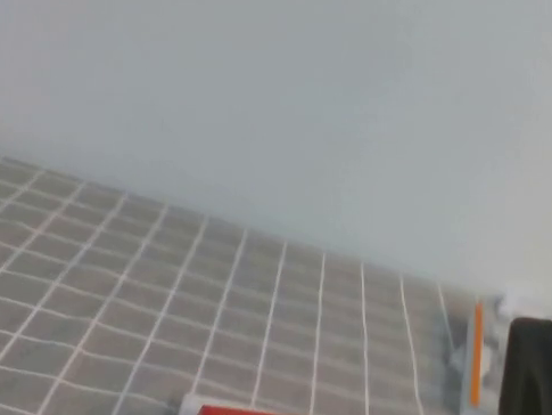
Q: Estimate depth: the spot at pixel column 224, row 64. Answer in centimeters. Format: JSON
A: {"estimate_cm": 73.4}
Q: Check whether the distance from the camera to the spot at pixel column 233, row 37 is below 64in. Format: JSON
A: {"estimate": true}
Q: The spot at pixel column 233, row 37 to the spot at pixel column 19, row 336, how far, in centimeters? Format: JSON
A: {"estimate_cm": 36.1}
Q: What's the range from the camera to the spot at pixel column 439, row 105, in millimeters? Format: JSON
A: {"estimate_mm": 721}
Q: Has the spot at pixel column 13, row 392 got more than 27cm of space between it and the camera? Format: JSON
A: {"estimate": true}
